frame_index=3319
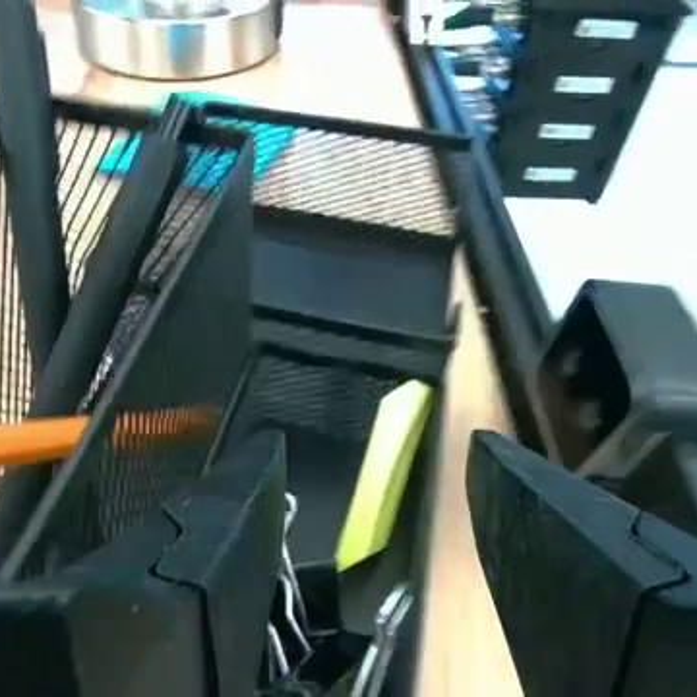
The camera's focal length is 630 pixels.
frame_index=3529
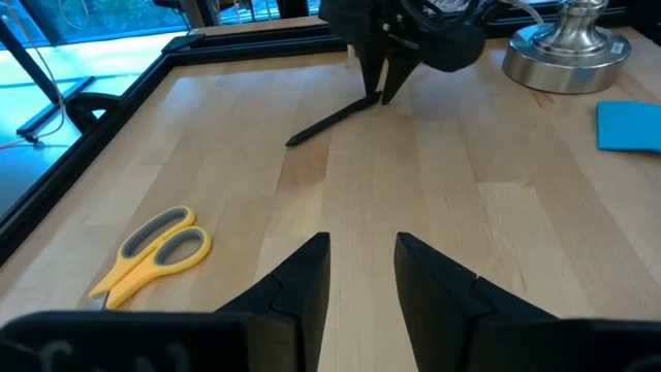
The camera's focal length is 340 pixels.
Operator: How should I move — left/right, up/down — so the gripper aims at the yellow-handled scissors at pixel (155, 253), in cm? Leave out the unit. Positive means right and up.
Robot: -15.9, -9.0
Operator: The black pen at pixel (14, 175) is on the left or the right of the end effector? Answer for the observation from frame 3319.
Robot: left
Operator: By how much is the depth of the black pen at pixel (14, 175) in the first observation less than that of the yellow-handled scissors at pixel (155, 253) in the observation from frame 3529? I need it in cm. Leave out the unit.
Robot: 15.0
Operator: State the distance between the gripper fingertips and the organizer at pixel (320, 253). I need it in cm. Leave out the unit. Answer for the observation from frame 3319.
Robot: 16.8
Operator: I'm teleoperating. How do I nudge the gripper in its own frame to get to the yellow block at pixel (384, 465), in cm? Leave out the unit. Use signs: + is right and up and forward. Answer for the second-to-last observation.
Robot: 1.2, -3.5, 6.0
